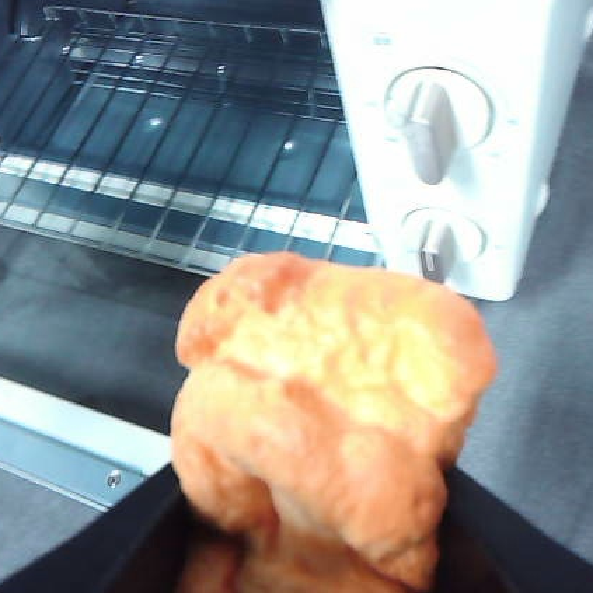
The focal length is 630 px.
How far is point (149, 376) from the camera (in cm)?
37.4
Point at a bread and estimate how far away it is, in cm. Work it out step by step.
Position in the image: (331, 411)
Opposite edges: (173, 449), (456, 457)
Size in pixels = sqrt((456 - 173)**2 + (457 - 449)**2) = 283 px
Physical size ~ 4.2 cm
Depth = focal length * physical size / size in pixels = 630 * 4.2 / 283 = 9.3 cm
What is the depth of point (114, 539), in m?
0.085
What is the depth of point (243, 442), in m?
0.085
